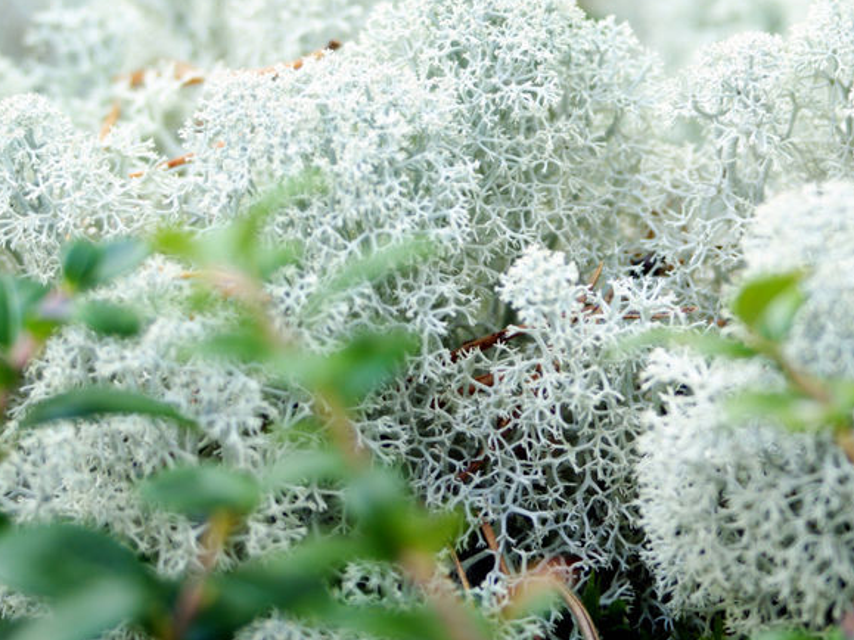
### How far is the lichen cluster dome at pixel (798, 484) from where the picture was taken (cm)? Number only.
22.1

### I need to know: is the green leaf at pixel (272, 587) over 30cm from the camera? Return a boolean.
false

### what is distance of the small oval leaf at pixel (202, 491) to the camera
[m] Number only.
0.190

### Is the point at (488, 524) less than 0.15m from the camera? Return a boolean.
false

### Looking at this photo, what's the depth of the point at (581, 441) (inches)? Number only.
10.3

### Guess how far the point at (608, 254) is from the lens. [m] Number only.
0.290

